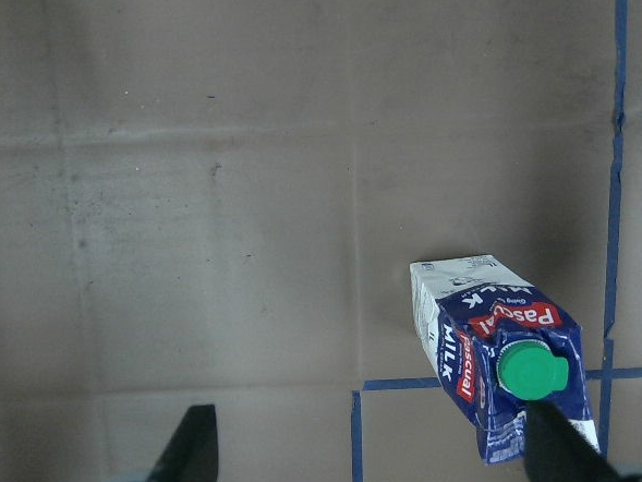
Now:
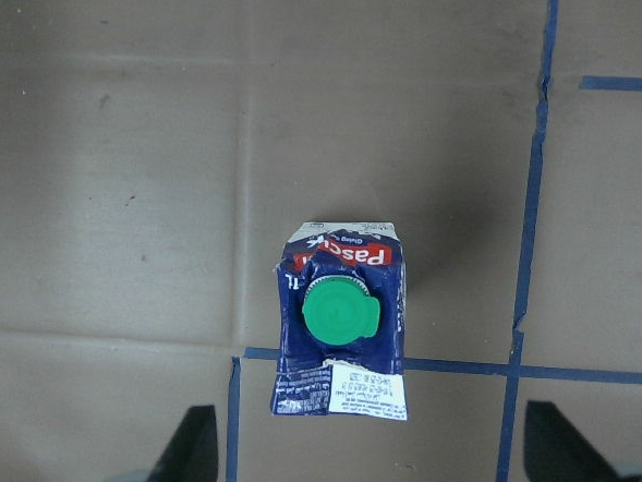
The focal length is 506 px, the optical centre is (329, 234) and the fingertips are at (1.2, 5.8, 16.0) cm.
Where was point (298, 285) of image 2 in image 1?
[494, 353]
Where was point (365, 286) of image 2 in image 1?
[548, 346]
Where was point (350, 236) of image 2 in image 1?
[512, 296]
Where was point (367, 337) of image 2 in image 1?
[558, 390]
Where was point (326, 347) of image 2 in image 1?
[519, 401]
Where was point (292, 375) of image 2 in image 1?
[499, 430]
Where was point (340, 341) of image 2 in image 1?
[537, 397]
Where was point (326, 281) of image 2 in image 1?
[519, 348]
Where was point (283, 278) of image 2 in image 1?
[481, 348]
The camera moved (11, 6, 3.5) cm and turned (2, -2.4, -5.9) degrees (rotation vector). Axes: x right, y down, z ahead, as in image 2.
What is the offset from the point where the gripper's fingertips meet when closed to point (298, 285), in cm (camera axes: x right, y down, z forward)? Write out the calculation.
Match in image 1: (494, 353)
Lens distortion: small
With the camera's turn undone = (494, 353) rotated by (-2, 2.4, 5.9) degrees = (505, 392)
Shift in x = 505 - 298 = 207 px
Pixels from centre = 505 - 329 = 176 px
Depth = (focal length · move right - pixels from centre · move ahead) / shift = (506 · 11 - 176 · 3.5) / 207 = (5566 - 616) / 207 = 4950 / 207 = 23.9 cm
Right of the camera = (x - centre x) · depth / focal length = (298 - 329) · 23.9 / 506 = -1.5 cm
Down from the camera = (y - centre y) · depth / focal length = (285 - 234) · 23.9 / 506 = 2.4 cm
Offset = (right, down, depth) - fingertips = (-1.5, 2.4, 23.9) - (1.2, 5.8, 16.0) = (-2.7, -3.4, 7.9) cm
Is that point where the fingertips would close? no
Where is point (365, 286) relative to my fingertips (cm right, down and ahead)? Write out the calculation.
Match in image 1: (548, 346)
Lens distortion: small
With the camera's turn undone = (548, 346) rotated by (-2, 2.4, 5.9) degrees = (562, 391)
Shift in x = 562 - 365 = 197 px
Pixels from centre = 562 - 329 = 233 px
Depth = (focal length · move right - pixels from centre · move ahead) / shift = (506 · 11 - 233 · 3.5) / 197 = (5566 - 815.5) / 197 = 4750.5 / 197 = 24.1 cm
Right of the camera = (x - centre x) · depth / focal length = (365 - 329) · 24.1 / 506 = 1.7 cm
Down from the camera = (y - centre y) · depth / focal length = (286 - 234) · 24.1 / 506 = 2.5 cm
Offset = (right, down, depth) - fingertips = (1.7, 2.5, 24.1) - (1.2, 5.8, 16.0) = (0.5, -3.3, 8.1) cm
Is that point where the fingertips would close? no
